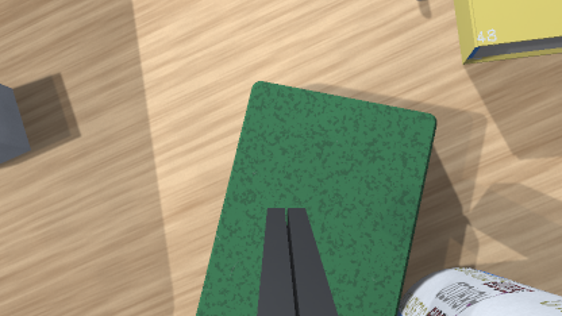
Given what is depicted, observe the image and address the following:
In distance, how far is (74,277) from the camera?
0.233 m

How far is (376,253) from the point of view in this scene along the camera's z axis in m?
0.195

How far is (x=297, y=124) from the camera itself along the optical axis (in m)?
0.204

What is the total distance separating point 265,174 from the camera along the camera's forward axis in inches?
7.99

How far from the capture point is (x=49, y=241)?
0.236 meters

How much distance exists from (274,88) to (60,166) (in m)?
0.109

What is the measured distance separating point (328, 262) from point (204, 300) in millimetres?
49

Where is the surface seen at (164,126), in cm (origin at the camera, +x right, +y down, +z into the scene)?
(-5.3, -1.4, 23.7)

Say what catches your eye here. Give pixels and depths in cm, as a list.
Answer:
- sponge [346,204]: 19.8 cm

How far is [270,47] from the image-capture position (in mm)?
235

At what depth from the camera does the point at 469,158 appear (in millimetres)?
220

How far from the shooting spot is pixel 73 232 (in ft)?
0.772

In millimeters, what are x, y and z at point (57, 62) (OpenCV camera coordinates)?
(-106, -45, 247)

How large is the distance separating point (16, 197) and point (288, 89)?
13.8 centimetres
